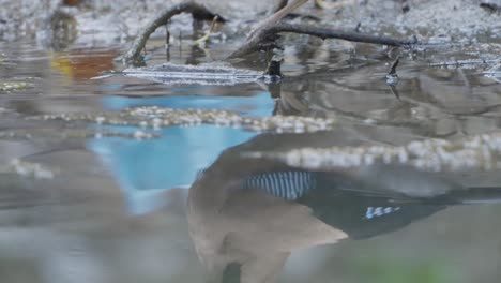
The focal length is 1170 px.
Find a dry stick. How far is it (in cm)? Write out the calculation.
Position in the image: (317, 32)
Edge pixels: (229, 56), (415, 39)
Size in pixels = √((415 − 229)² + (56 − 39)²) = 187 px
Physical size ≈ 13.0 cm
Distance = focal length × physical size / size in pixels = 1170 × 13.0 / 187 = 81.3 cm
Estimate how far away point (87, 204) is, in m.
0.493
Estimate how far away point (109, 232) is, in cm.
46.7
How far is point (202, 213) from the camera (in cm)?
48.2
